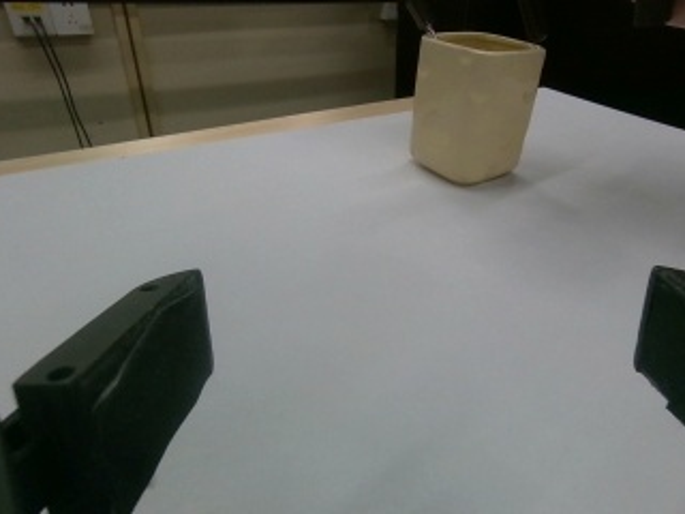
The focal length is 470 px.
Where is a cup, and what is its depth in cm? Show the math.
Position in the image: (476, 103)
Endpoints: (413, 95), (529, 120)
Apparent size = √((529 − 413)² + (120 − 95)²) = 119 px
Physical size ≈ 9.8 cm
Depth = focal length × physical size / apparent size = 470 × 9.8 / 119 = 38.7 cm
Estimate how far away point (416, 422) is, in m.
0.201
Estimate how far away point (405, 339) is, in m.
0.242
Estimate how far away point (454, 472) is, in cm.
18.3
